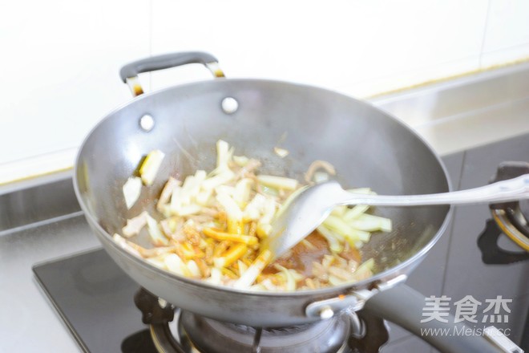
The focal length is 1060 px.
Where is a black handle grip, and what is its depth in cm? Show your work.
Location: (164, 62)
Edges: (119, 71), (215, 57)
Apparent span = sqrt((215 - 119)**2 + (71 - 57)**2) = 97 px
True span ~ 9.0 cm
Depth = focal length * true span / apparent span = 1060 * 9.0 / 97 = 98.4 cm
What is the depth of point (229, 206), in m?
1.005
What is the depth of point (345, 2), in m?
1.147
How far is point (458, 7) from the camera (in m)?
1.235
